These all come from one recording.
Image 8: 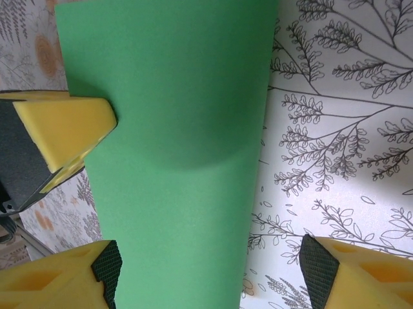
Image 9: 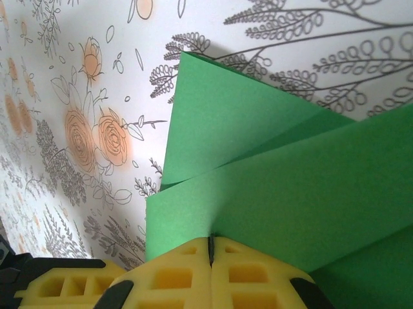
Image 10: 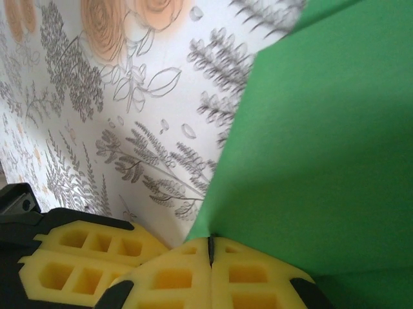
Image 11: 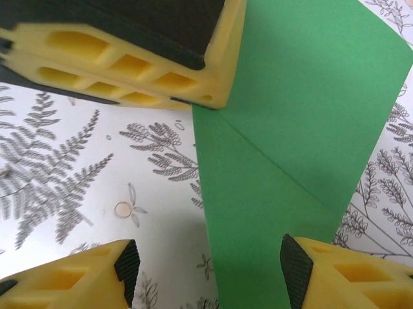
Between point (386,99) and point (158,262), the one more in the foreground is point (158,262).
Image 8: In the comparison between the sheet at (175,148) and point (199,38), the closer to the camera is point (199,38).
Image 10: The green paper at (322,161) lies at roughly 55 millimeters from the camera.
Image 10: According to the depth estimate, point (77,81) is 144 millimeters from the camera.
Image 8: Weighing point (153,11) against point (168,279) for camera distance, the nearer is point (153,11).
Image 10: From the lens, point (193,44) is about 77 millimeters away.
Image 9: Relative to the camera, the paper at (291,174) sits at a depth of 65 millimeters.
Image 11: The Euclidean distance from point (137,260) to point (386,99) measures 167 millimeters.
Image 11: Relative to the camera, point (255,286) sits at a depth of 118 millimeters.
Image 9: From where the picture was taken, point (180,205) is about 98 millimeters away.
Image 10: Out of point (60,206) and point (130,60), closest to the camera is point (130,60).
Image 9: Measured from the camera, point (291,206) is 67 millimeters away.
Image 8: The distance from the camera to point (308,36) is 105 millimeters.
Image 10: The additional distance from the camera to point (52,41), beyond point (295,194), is 92 millimeters.
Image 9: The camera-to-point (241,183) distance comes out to 75 millimeters.
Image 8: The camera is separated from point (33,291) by 60 millimeters.
